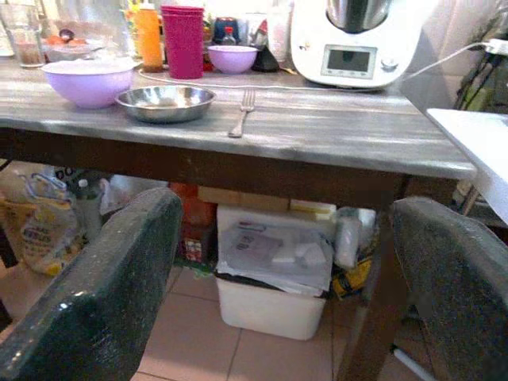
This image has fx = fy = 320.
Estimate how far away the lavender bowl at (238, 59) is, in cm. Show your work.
True size: about 12.3 cm
Opposite edges: (210, 59), (255, 59)
Size in the image = 255 - 210 = 45 px
Distance from the camera = focal length * true size / size in the image = 320 * 12.3 / 45 = 87.5 cm
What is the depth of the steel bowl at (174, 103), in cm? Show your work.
True size: about 13.0 cm
Opposite edges: (122, 106), (211, 102)
Size in the image = sqrt((211 - 122)^2 + (106 - 102)^2) = 89 px
Distance from the camera = focal length * true size / size in the image = 320 * 13.0 / 89 = 46.7 cm
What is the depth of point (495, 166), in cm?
41.9
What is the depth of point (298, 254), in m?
0.914
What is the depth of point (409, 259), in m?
0.094
